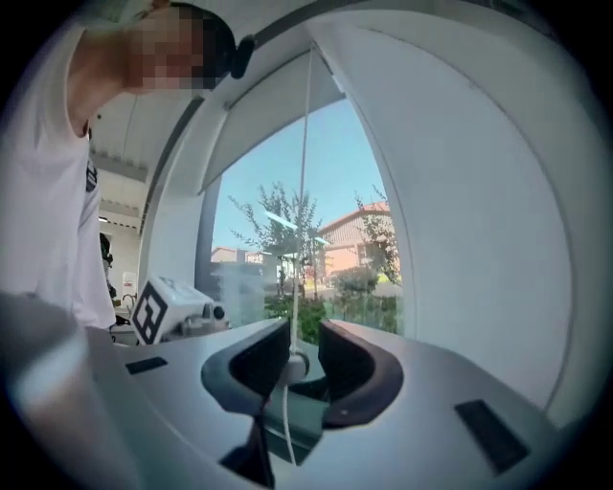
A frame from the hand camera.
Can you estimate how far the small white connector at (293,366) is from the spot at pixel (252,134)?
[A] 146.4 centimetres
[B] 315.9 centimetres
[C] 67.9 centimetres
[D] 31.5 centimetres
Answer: [C] 67.9 centimetres
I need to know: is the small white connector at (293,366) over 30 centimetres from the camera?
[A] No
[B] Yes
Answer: [A] No
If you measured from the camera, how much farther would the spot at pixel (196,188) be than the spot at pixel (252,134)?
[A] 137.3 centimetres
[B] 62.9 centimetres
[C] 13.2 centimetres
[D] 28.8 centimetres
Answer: [C] 13.2 centimetres
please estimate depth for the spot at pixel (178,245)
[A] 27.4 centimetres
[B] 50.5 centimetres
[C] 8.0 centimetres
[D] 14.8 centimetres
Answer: [B] 50.5 centimetres
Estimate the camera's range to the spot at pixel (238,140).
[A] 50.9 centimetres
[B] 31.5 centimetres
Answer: [A] 50.9 centimetres
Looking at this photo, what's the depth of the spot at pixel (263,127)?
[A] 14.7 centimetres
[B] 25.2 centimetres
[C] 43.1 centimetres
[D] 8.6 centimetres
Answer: [C] 43.1 centimetres
